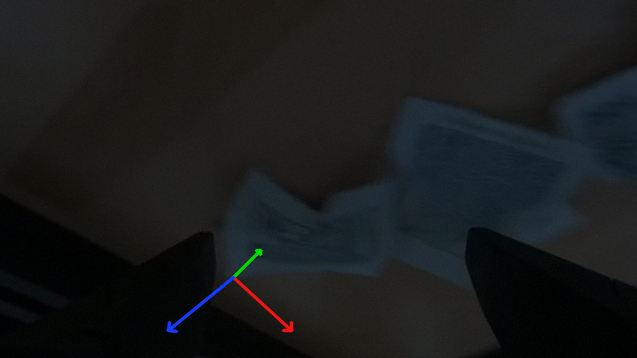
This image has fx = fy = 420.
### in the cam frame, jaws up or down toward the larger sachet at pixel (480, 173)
up

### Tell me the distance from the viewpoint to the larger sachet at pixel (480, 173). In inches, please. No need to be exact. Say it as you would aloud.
four inches

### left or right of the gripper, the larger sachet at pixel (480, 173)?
right

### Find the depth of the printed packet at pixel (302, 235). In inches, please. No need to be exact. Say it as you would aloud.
five inches

